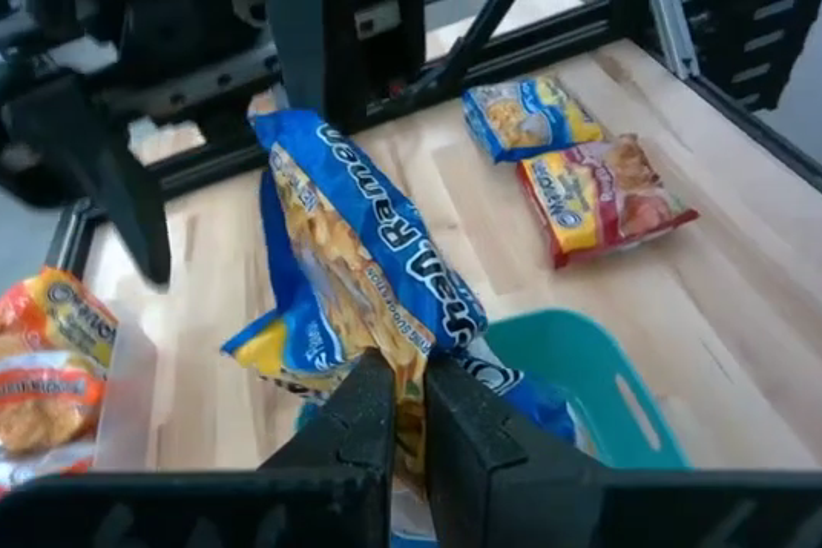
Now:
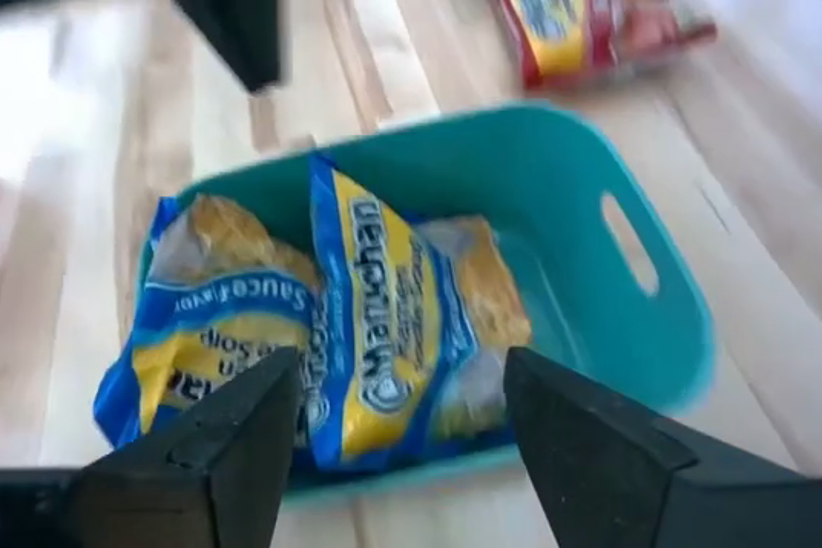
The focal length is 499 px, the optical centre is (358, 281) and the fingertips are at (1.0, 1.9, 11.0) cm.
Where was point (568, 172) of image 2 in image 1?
[590, 355]
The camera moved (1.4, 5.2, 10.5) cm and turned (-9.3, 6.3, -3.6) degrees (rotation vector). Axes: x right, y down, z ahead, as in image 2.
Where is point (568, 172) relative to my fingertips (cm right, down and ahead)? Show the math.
Same point in image 1: (590, 355)
Lens distortion: small
With the camera's turn undone = (590, 355) rotated by (9.3, -6.3, 3.6) degrees = (522, 284)
Disparity in y = 284 - 172 = 112 px
Pixels from centre = 284 - 281 = 3 px
Depth = (focal length × move down - pixels from centre × move ahead) / disparity = (499 × 5.2 - 3 × 10.5) / 112 = (2594.8 - 31.5) / 112 = 2563.3 / 112 = 22.9 cm
Right of the camera = (x - centre x) × depth / focal length = (568 - 358) × 22.9 / 499 = 9.6 cm
Down from the camera = (y - centre y) × depth / focal length = (172 - 281) × 22.9 / 499 = -5.0 cm
Offset = (right, down, depth) - fingertips = (9.6, -5.0, 22.9) - (1.0, 1.9, 11.0) = (8.6, -6.9, 11.9) cm
Is that point where the fingertips would close? no
